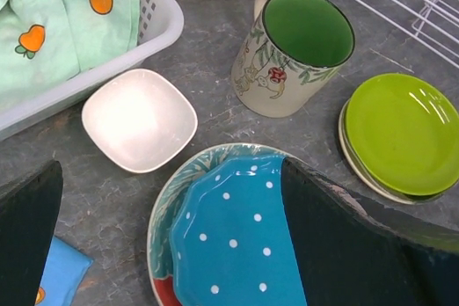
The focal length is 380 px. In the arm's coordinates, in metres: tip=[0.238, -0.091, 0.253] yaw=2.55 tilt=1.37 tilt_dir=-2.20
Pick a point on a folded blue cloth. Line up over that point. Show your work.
Folded blue cloth: at (60, 269)
Spot straight below the gripper: (130, 257)
Offset right in the picture ≈ -0.062 m
Offset up in the picture ≈ -0.013 m
Picture right, in the arm's axes = (cos(yaw), sin(yaw)) = (cos(2.55), sin(2.55)) = (-0.830, 0.558)
Picture up, in the arm's axes = (-sin(yaw), cos(yaw)) = (-0.558, -0.830)
Move = offset right * picture right + offset up * picture up = -0.062 * (-0.830, 0.558) + (-0.013) * (-0.558, -0.830) = (0.059, -0.024) m
Target = tip + move = (0.238, -0.091) + (0.059, -0.024) = (0.297, -0.115) m
Distance to move = sqrt(0.059^2 + (-0.024)^2) = 0.064 m
Lined up before moving (within 0.02 m)? 0.064 >= 0.02, so no
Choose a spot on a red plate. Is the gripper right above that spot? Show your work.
Red plate: at (175, 304)
Spot straight below the gripper: (130, 257)
Offset right in the picture ≈ 0.039 m
Offset up in the picture ≈ -0.041 m
Picture right, in the arm's axes = (cos(yaw), sin(yaw)) = (cos(2.55), sin(2.55)) = (-0.830, 0.558)
Picture up, in the arm's axes = (-sin(yaw), cos(yaw)) = (-0.558, -0.830)
Move = offset right * picture right + offset up * picture up = 0.039 * (-0.830, 0.558) + (-0.041) * (-0.558, -0.830) = (-0.009, 0.056) m
Target = tip + move = (0.238, -0.091) + (-0.009, 0.056) = (0.229, -0.035) m
Distance to move = sqrt((-0.009)^2 + 0.056^2) = 0.057 m
Lined up (within 0.02 m)? 0.057 >= 0.02, so no
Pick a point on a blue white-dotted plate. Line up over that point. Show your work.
Blue white-dotted plate: at (253, 243)
Spot straight below the gripper: (130, 257)
Offset right in the picture ≈ 0.115 m
Offset up in the picture ≈ 0.012 m
Picture right, in the arm's axes = (cos(yaw), sin(yaw)) = (cos(2.55), sin(2.55)) = (-0.830, 0.558)
Picture up, in the arm's axes = (-sin(yaw), cos(yaw)) = (-0.558, -0.830)
Move = offset right * picture right + offset up * picture up = 0.115 * (-0.830, 0.558) + 0.012 * (-0.558, -0.830) = (-0.102, 0.054) m
Target = tip + move = (0.238, -0.091) + (-0.102, 0.054) = (0.136, -0.037) m
Distance to move = sqrt((-0.102)^2 + 0.054^2) = 0.115 m
Lined up before moving (within 0.02 m)? 0.115 >= 0.02, so no
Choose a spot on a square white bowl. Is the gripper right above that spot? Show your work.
Square white bowl: at (140, 120)
Spot straight below the gripper: (130, 257)
Offset right in the picture ≈ 0.003 m
Offset up in the picture ≈ 0.138 m
Picture right, in the arm's axes = (cos(yaw), sin(yaw)) = (cos(2.55), sin(2.55)) = (-0.830, 0.558)
Picture up, in the arm's axes = (-sin(yaw), cos(yaw)) = (-0.558, -0.830)
Move = offset right * picture right + offset up * picture up = 0.003 * (-0.830, 0.558) + 0.138 * (-0.558, -0.830) = (-0.079, -0.113) m
Target = tip + move = (0.238, -0.091) + (-0.079, -0.113) = (0.159, -0.204) m
Distance to move = sqrt((-0.079)^2 + (-0.113)^2) = 0.138 m
Lined up (within 0.02 m)? 0.138 >= 0.02, so no
